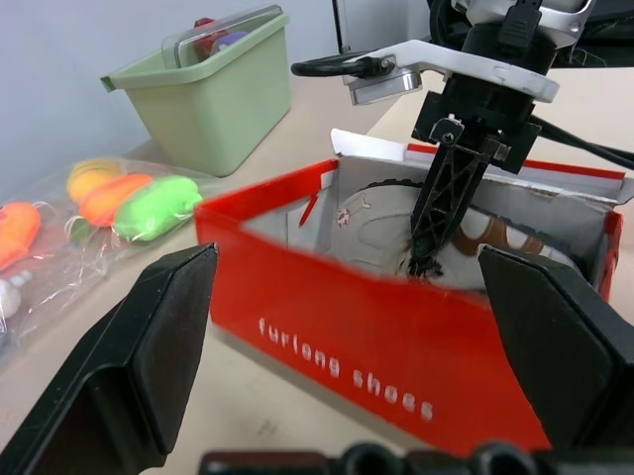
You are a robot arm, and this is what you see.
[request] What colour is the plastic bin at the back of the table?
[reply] The plastic bin is light green.
[request] The point at (197,75) or the point at (181,331): which one is farther away from the camera?
[reply] the point at (197,75)
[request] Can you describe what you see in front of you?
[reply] A robot arm is reaching into an open shoe box on a table, with a plastic bin and a clear bag of colourful objects nearby and two dark gripper fingers in the foreground.
[request] Work out how far the shoe near (495,232) is from the camera's viewpoint.
[reply] 21.8 centimetres
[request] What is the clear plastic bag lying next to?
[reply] The clear plastic bag is lying next to the open shoe box, in front of the plastic bin.
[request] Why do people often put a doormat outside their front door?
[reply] It lets people wipe dirt and water off their feet before they come inside.
